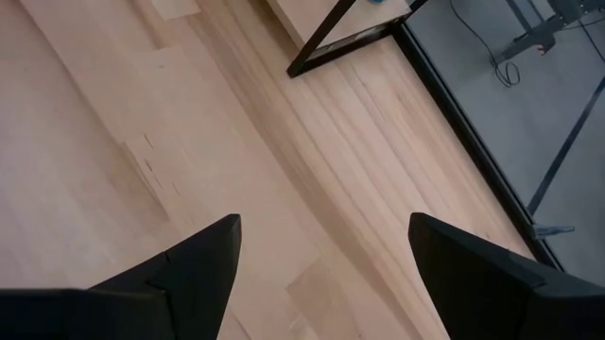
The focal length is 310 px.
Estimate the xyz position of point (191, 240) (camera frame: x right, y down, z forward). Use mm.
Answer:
(-29, 18, 82)

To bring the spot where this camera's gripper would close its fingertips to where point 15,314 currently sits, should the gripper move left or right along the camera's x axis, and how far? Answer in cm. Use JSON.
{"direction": "left", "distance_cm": 4.4}

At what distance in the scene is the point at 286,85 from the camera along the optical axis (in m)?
0.33

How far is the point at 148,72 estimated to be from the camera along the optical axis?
0.880 ft

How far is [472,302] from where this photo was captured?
0.07 m

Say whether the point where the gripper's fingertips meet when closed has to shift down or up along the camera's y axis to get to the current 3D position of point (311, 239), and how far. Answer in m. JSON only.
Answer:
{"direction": "down", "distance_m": 0.047}

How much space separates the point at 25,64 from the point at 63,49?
2.9 centimetres

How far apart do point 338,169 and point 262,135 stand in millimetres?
92

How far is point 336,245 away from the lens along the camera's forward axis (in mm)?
306

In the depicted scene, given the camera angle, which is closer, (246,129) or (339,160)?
(246,129)

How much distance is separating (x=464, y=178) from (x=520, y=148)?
221.0 cm

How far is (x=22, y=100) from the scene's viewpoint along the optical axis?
22.0 cm

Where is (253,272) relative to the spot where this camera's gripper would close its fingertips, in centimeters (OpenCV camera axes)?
(-4.9, 6.8, 15.3)

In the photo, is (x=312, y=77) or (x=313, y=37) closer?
(x=313, y=37)

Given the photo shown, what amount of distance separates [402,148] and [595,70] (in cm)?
432.1

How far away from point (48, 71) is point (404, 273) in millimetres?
376

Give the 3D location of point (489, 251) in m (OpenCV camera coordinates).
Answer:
(0.046, 0.019, 0.073)

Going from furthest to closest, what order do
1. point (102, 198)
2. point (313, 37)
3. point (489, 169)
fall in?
point (489, 169)
point (313, 37)
point (102, 198)

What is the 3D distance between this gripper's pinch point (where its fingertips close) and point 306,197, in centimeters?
19.7

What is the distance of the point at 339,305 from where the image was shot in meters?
0.29

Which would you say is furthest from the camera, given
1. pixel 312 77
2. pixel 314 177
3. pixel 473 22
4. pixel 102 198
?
pixel 473 22

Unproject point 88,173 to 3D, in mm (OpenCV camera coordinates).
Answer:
(-157, 1, 226)

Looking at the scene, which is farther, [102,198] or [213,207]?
[213,207]

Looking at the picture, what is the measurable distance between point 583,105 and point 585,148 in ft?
1.78

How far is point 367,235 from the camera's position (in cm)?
32.7

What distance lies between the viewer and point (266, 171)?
11.55 inches

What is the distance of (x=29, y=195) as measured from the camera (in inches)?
8.14
